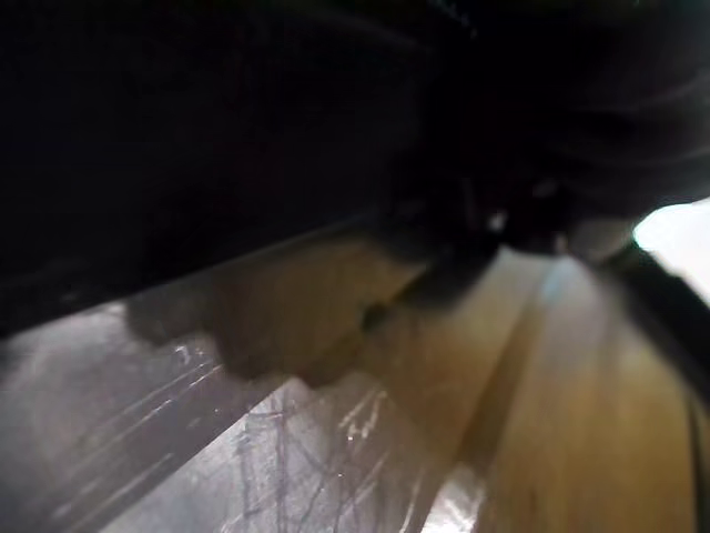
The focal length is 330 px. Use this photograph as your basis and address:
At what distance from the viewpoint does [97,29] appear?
77mm

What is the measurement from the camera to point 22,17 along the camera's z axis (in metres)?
0.07

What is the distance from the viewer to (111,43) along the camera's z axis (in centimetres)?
7.8

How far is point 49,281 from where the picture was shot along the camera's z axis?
0.09m
